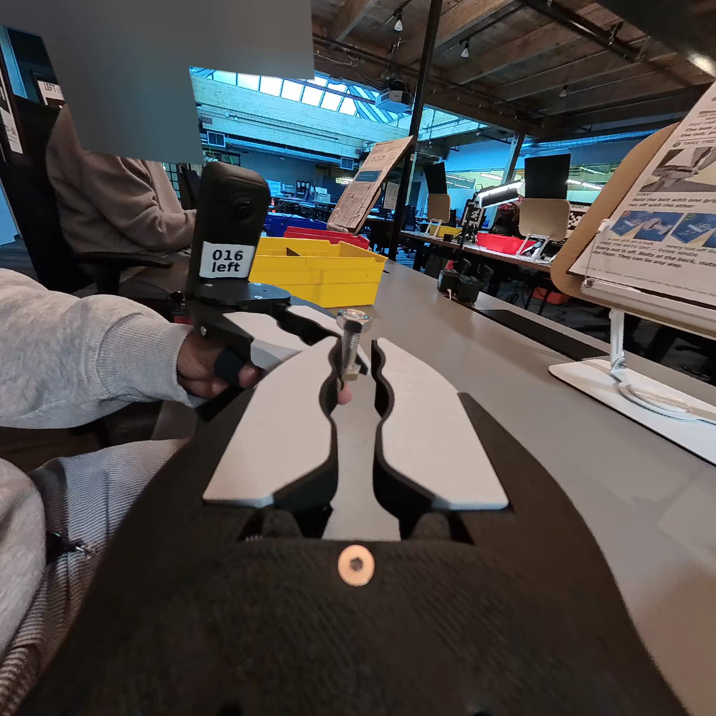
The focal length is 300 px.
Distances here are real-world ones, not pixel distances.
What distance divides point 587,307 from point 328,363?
4605 millimetres

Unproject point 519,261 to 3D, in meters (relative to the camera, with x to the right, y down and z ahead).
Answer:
(1.002, -0.599, 1.866)

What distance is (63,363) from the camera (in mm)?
247

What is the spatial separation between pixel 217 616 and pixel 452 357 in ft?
1.515

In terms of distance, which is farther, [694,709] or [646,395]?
[646,395]

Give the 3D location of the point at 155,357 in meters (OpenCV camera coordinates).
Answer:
(-0.166, 0.000, 0.246)

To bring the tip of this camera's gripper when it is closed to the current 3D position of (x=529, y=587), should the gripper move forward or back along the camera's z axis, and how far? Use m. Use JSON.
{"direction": "back", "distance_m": 0.097}

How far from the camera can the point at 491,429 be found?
83 mm

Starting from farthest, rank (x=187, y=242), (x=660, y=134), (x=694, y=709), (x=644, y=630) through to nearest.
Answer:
(x=187, y=242), (x=660, y=134), (x=644, y=630), (x=694, y=709)

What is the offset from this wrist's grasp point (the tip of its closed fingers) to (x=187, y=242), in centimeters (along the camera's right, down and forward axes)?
(-56.3, -37.2, 84.5)

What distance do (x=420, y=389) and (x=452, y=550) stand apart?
5.0 cm

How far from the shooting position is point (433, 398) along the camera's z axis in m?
0.093

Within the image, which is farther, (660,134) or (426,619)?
(660,134)

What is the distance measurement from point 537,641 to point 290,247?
741 millimetres

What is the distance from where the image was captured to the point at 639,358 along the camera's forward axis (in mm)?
569

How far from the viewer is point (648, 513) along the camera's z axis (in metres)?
0.246

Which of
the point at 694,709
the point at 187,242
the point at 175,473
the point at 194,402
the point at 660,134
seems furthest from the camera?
the point at 187,242

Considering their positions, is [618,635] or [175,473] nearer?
[618,635]

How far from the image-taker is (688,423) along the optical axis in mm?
370

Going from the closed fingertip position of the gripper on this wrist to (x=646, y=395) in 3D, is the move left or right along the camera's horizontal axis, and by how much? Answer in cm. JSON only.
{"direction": "right", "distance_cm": 39.0}

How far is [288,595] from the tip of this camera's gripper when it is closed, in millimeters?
109

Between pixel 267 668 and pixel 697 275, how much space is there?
47.2 cm

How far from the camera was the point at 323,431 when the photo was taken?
0.265 ft

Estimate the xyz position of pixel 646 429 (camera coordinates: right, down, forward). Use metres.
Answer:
(0.342, 0.084, 0.357)

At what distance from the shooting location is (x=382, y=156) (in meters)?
1.340

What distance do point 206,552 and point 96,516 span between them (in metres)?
0.260

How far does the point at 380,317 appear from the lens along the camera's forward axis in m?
0.599
